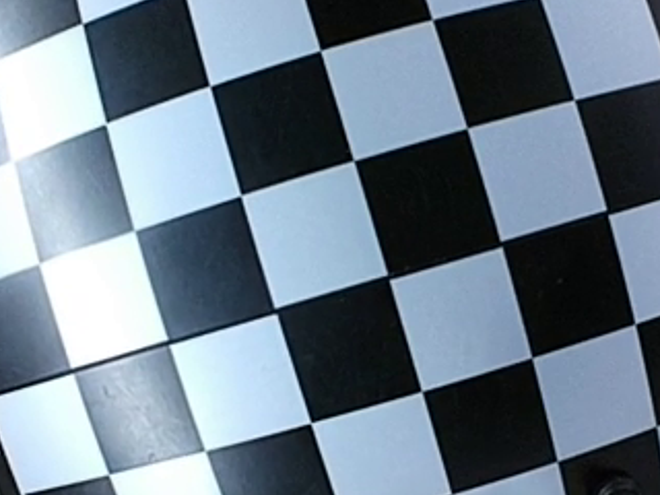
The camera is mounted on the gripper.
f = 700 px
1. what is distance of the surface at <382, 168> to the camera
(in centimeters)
18.4 centimeters
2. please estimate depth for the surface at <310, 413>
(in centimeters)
18.6 centimeters
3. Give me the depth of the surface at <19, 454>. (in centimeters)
19.2 centimeters
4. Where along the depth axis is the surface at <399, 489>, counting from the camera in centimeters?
18.5 centimeters
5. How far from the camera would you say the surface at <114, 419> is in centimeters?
19.0 centimeters
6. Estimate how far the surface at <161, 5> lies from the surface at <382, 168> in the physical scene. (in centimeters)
7.8 centimeters
